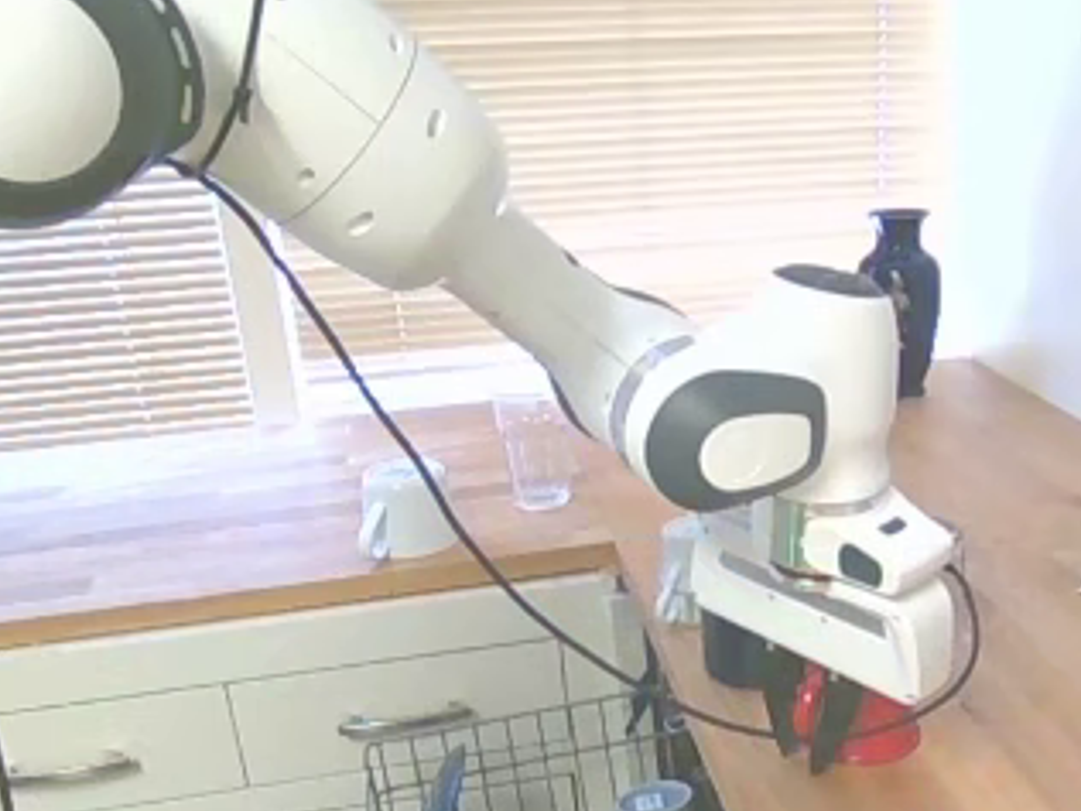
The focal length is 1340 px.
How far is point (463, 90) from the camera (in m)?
0.623
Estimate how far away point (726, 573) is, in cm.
92.0
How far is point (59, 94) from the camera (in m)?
0.467
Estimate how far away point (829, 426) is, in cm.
78.5
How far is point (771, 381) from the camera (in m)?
0.749
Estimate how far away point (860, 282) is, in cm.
77.6
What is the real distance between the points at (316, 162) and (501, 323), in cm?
21.2
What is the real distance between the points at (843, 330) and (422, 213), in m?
0.258
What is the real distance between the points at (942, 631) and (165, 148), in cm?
51.0
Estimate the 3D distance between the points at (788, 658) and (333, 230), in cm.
43.2
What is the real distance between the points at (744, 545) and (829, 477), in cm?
11.0
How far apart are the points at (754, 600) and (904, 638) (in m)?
0.130
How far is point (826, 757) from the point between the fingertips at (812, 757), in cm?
2.3
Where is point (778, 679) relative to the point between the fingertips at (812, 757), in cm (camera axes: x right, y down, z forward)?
-2.5, -5.7, -2.0
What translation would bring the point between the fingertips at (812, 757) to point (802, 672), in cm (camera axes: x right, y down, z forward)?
-0.9, -6.2, -2.6
